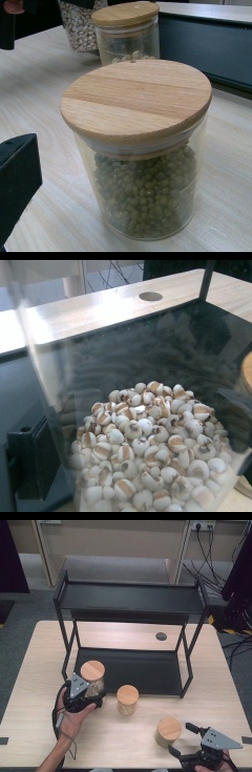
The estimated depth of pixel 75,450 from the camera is 2.9 in.
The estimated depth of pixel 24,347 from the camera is 12.3 in.
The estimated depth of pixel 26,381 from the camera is 10.6 in.
